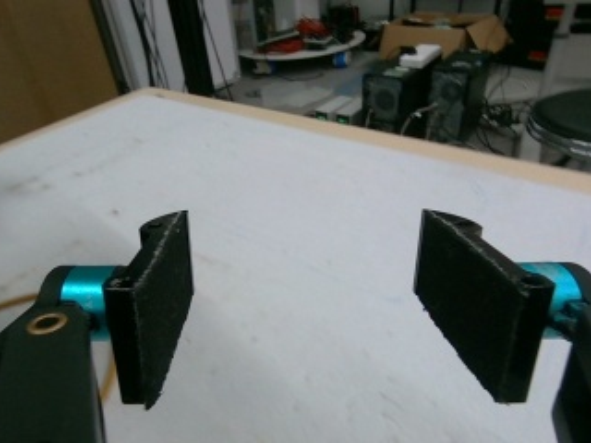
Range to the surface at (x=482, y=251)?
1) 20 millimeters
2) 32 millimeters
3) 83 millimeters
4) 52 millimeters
3)
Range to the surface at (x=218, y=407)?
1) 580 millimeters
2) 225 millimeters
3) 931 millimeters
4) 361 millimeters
2)
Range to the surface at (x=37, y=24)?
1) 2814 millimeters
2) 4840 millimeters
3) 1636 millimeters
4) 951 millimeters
3)
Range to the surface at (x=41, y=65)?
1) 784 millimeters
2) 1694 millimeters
2)
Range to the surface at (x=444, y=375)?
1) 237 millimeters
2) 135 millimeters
1)
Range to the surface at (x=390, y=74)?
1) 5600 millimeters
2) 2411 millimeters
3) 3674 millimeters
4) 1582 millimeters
4)
